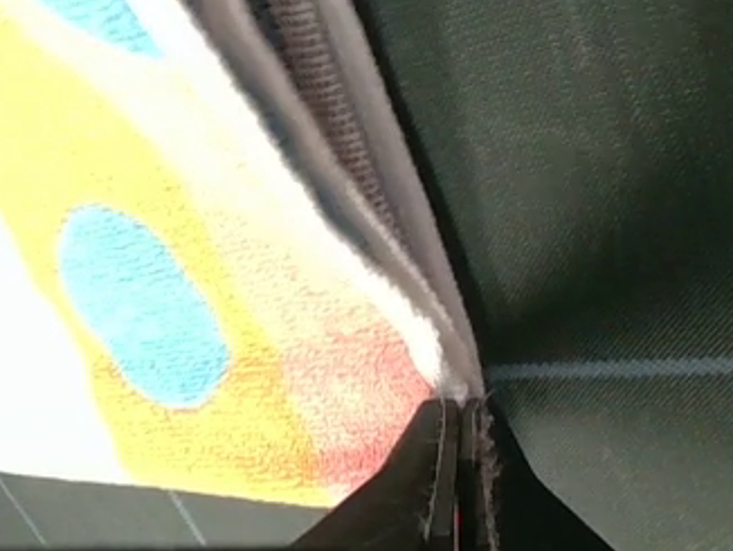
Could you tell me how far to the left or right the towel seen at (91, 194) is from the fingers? My estimate is 6.7 cm left.
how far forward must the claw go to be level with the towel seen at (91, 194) Approx. 3.6 cm.
